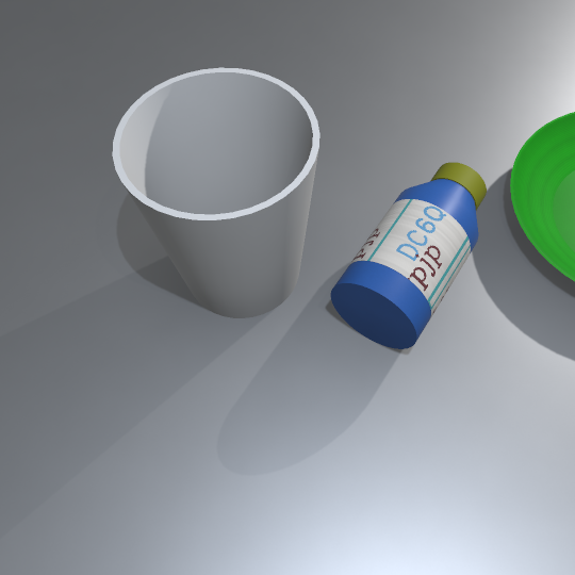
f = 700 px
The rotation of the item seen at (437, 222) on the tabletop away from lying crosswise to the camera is 57 degrees.
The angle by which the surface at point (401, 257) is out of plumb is 87 degrees.
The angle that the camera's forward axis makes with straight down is 32 degrees.
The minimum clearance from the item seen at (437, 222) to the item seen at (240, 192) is 2 cm.
